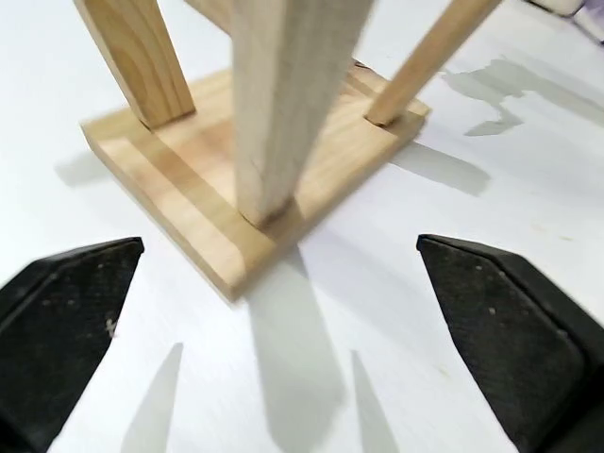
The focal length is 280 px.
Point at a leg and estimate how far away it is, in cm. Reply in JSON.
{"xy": [462, 18], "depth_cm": 16.4}
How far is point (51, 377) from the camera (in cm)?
6.1
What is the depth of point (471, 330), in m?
0.072
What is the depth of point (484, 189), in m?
0.239
